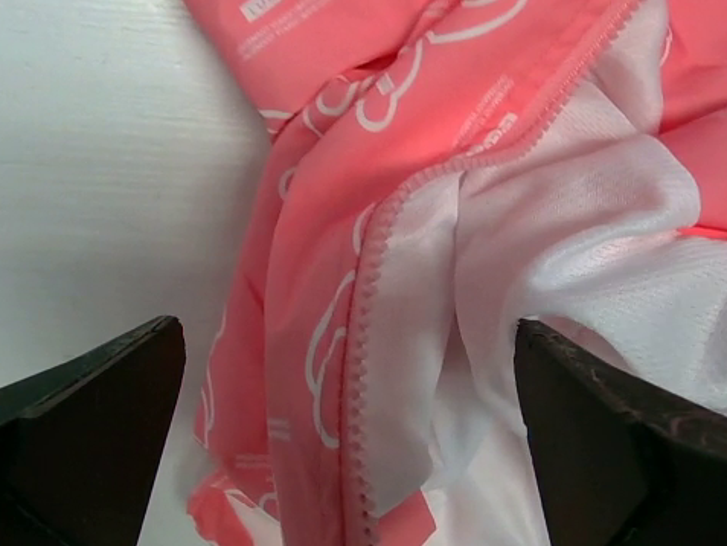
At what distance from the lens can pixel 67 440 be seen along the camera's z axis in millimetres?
95

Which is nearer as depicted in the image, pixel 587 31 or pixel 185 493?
pixel 587 31

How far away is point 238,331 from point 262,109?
8.0 centimetres

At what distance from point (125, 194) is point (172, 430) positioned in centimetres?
11.2

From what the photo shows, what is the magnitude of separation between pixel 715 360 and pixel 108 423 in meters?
0.14

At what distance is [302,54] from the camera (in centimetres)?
19.4

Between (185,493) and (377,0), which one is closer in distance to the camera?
(377,0)

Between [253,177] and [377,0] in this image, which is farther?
[253,177]

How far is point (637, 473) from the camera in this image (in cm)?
8.1

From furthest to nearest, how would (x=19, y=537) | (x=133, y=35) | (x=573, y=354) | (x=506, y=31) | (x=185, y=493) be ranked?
(x=185, y=493)
(x=133, y=35)
(x=506, y=31)
(x=573, y=354)
(x=19, y=537)

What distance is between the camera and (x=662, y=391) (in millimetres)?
96

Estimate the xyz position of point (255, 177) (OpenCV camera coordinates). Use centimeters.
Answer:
(-4.5, -3.9, 24.6)

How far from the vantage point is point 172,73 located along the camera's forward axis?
0.23 metres

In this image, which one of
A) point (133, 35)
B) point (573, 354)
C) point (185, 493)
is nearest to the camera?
point (573, 354)

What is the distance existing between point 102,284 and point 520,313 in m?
0.18

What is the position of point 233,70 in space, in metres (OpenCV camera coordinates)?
(-0.044, -0.069, 0.203)

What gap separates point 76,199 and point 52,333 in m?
0.06

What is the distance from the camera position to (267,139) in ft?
0.80

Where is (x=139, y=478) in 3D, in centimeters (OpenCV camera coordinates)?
(-4.6, 4.2, 12.4)

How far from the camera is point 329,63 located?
0.641ft

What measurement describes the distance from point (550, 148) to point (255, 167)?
0.12 meters

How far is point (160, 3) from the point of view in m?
0.22

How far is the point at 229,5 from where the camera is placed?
7.49 inches
